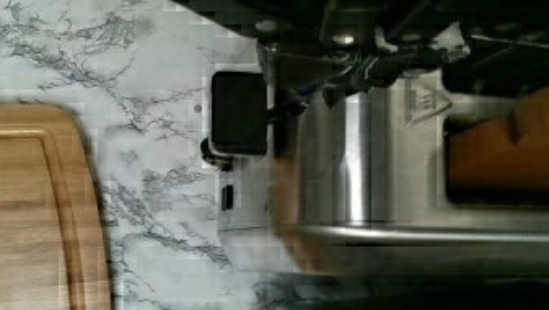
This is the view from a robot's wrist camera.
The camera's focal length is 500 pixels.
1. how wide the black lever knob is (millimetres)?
25 millimetres.
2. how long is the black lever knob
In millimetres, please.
38 millimetres.
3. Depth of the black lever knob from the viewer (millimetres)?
227 millimetres.
